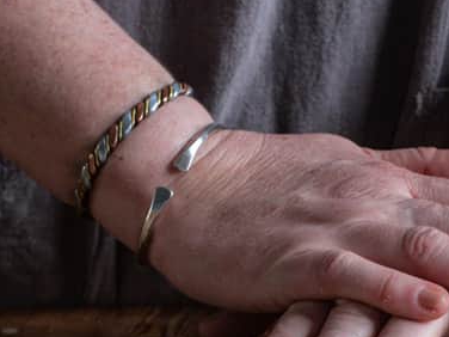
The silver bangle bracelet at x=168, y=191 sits 59.6 centimeters from the camera.
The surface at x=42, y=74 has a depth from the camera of 60.4 centimeters.
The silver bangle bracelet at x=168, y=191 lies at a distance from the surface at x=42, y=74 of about 6.5 centimeters.
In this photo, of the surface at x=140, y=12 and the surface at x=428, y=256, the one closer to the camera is the surface at x=428, y=256.
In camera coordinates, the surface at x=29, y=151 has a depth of 62.2 centimeters.
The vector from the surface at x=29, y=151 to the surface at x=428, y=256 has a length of 16.6 centimeters.
